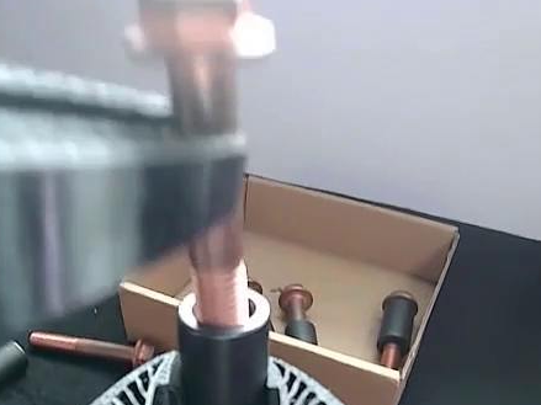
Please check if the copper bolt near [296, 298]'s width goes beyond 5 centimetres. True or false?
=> false
